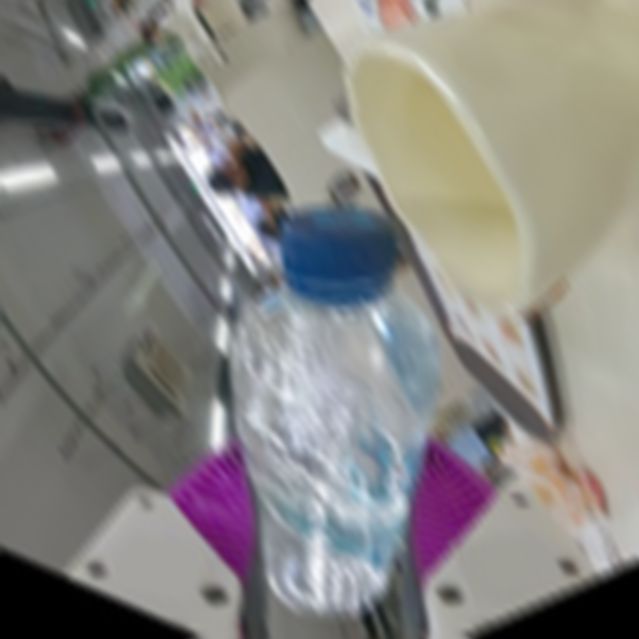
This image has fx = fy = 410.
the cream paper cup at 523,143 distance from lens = 2.6 in
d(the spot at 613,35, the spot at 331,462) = 5.5 in
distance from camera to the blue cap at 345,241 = 3.4 in
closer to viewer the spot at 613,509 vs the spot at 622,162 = The spot at 622,162
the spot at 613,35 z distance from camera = 2.8 in
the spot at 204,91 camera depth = 79.1 in
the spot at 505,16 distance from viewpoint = 3.0 in
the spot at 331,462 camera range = 3.7 in
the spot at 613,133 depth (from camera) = 2.8 in
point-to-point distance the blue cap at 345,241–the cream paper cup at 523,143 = 1.7 in
